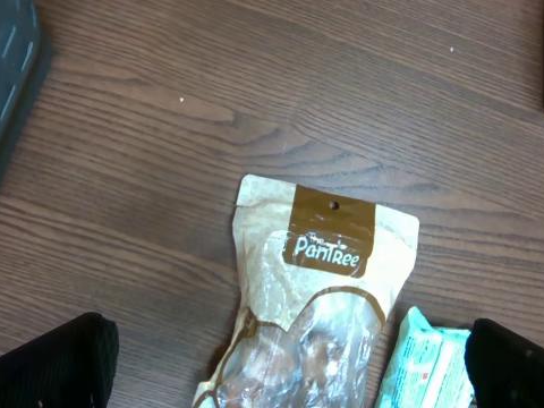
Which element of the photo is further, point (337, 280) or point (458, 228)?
point (458, 228)

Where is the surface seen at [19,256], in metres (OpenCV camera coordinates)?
(-0.196, 0.041, 0.294)

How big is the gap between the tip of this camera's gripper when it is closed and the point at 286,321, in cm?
18.5

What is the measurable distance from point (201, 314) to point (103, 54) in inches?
8.84

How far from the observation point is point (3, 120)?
257 mm

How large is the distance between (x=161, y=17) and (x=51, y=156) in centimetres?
14.4

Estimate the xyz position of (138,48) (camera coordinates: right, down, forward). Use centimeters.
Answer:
(-10.9, -12.7, 30.5)

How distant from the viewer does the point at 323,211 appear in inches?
11.42

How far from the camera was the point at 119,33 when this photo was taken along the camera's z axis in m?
0.305

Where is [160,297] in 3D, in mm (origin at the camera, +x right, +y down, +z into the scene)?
(-89, 75, 298)

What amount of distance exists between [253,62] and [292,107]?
5.0cm

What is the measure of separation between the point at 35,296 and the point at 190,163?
0.521ft

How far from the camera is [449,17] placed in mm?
322

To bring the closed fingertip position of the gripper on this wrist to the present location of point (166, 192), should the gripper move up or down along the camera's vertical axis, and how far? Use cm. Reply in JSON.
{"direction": "up", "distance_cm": 4.3}

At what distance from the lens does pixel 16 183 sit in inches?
11.63

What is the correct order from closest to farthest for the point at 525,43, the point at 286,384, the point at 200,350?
the point at 286,384 → the point at 200,350 → the point at 525,43

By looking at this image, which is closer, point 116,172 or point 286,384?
point 286,384

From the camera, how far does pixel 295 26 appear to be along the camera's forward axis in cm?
31.3

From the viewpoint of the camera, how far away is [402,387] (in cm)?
28.3

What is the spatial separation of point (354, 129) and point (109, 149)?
0.202 meters

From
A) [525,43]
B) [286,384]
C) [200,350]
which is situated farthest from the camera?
[525,43]

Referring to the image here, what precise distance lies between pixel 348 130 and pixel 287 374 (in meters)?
0.200

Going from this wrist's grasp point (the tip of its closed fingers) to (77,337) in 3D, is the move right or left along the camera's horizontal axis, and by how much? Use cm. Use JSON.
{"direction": "left", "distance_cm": 4.7}

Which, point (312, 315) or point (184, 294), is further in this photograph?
point (184, 294)

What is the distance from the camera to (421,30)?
320mm

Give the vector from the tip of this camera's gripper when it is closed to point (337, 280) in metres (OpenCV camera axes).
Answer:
(0.047, 0.025, 0.187)

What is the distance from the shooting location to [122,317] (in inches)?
11.66
